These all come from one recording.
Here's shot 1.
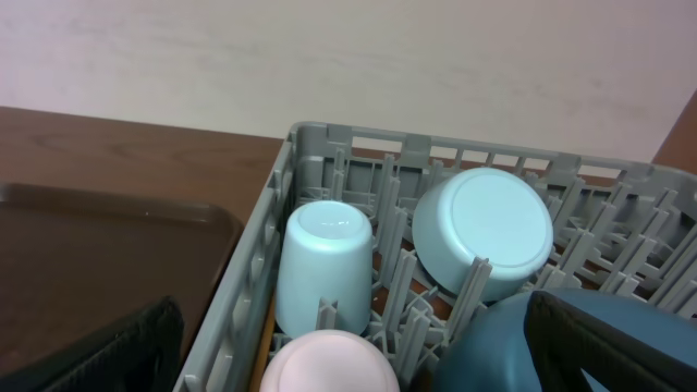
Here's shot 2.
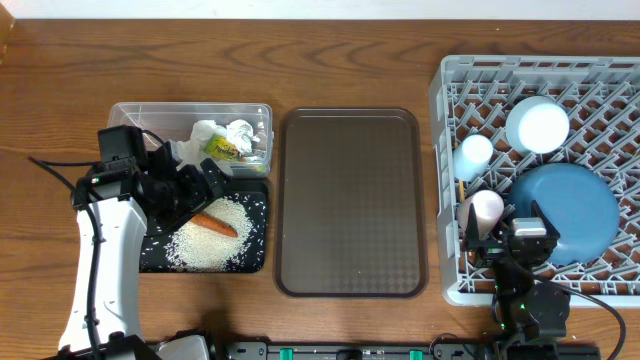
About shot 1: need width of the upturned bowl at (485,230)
Looks like 0.112 metres.
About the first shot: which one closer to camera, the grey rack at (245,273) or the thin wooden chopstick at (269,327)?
The grey rack, by the look of it.
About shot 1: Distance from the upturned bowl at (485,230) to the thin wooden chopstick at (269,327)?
Straight line: 0.181 metres.
